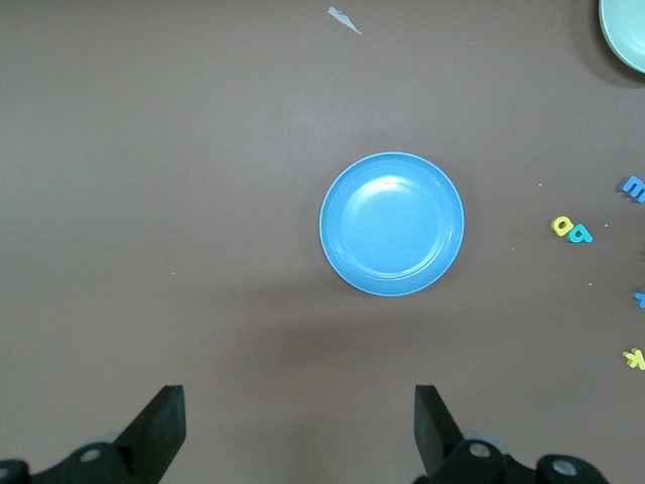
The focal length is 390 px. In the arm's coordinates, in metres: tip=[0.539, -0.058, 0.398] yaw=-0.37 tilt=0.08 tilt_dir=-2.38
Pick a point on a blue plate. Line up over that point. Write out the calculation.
Blue plate: pixel (393, 211)
Where the gripper would land: (328, 246)
Gap right in the image ≈ 0.091 m
Gap up in the image ≈ 0.046 m
Image right, in the arm's axes = (cos(yaw), sin(yaw)) = (cos(-0.37), sin(-0.37)) = (0.932, -0.362)
Image up, in the arm's axes = (-sin(yaw), cos(yaw)) = (0.362, 0.932)
Move = gap right × image right + gap up × image up = 0.091 × (0.932, -0.362) + 0.046 × (0.362, 0.932) = (0.101, 0.010) m
Goal = tip + move = (0.539, -0.058) + (0.101, 0.010) = (0.640, -0.048) m
Distance to move = √(0.101² + 0.010²) = 0.101 m
Lined up already (within 0.02 m)? 0.101 ≥ 0.02, so no
